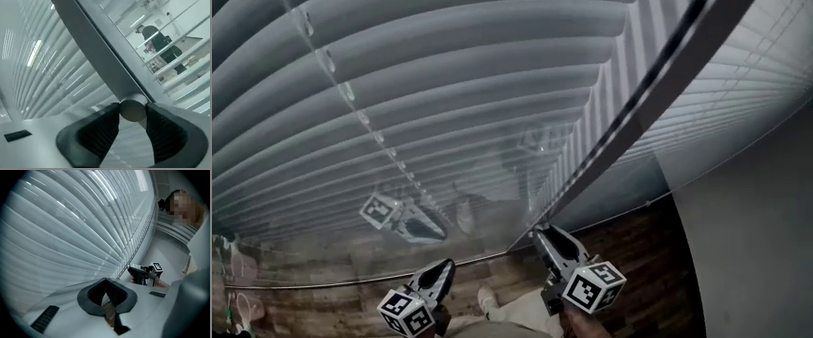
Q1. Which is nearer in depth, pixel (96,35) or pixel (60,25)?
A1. pixel (96,35)

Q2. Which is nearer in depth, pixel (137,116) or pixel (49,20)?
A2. pixel (137,116)

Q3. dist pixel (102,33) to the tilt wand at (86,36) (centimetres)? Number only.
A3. 1.9

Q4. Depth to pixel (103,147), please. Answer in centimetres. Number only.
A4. 9.6

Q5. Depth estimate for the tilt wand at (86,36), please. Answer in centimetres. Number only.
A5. 10.7

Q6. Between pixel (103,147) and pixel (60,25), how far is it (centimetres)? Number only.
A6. 17.6

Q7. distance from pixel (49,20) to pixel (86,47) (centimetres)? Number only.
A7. 12.0

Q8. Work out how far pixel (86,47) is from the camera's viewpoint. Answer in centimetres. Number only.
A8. 11.4

